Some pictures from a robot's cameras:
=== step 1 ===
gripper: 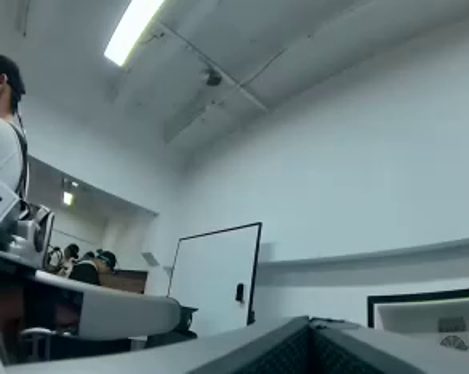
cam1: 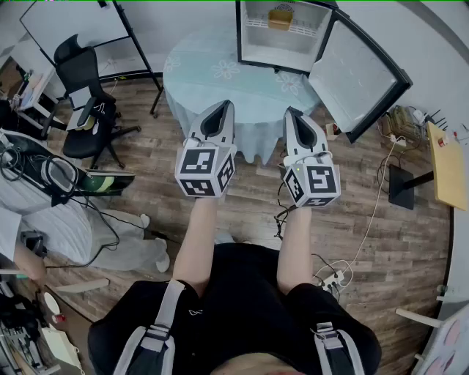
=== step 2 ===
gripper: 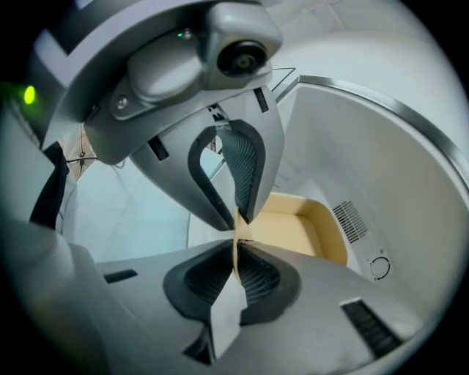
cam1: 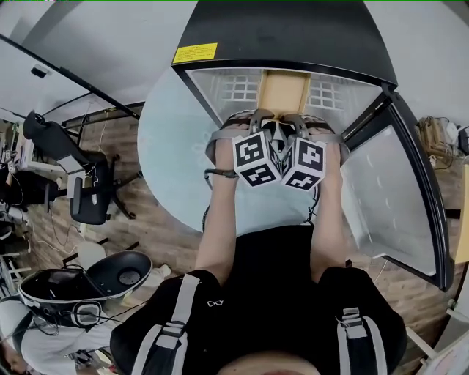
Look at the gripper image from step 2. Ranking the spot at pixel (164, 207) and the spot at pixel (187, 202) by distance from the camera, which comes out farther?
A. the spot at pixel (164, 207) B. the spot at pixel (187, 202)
A. the spot at pixel (164, 207)
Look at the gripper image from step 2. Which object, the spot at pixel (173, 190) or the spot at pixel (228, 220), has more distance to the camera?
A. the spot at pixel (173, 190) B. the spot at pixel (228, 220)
B. the spot at pixel (228, 220)
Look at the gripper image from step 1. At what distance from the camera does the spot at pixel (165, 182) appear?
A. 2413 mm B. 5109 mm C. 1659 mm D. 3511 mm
D. 3511 mm
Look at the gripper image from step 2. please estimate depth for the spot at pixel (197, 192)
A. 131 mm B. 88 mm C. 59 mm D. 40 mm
B. 88 mm
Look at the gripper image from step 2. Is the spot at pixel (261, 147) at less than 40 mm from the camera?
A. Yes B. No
B. No
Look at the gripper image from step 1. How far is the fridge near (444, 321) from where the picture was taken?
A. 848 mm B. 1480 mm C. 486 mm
C. 486 mm
